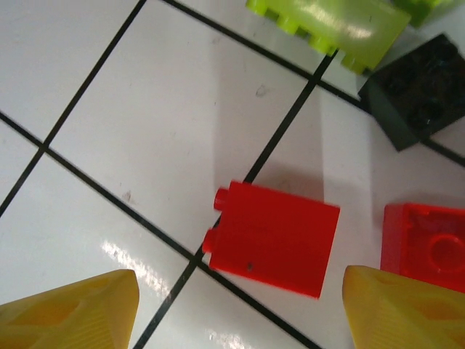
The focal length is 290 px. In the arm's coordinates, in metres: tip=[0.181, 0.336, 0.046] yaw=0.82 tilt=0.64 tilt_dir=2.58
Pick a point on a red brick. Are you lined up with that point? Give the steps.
Red brick: pixel (272, 236)
Spot straight below the gripper: (243, 275)
Offset right in the picture ≈ 0.011 m
Offset up in the picture ≈ 0.014 m
Picture right, in the arm's axes = (cos(yaw), sin(yaw)) = (cos(0.82), sin(0.82)) = (0.682, 0.731)
Picture up, in the arm's axes = (-sin(yaw), cos(yaw)) = (-0.731, 0.682)
Move = offset right × picture right + offset up × picture up = 0.011 × (0.682, 0.731) + 0.014 × (-0.731, 0.682) = (-0.003, 0.018) m
Target = tip + move = (0.181, 0.336) + (-0.003, 0.018) = (0.178, 0.354) m
Length of the move = √((-0.003)² + 0.018²) = 0.018 m
Lined up (within 0.02 m)? 0.018 < 0.02, so yes
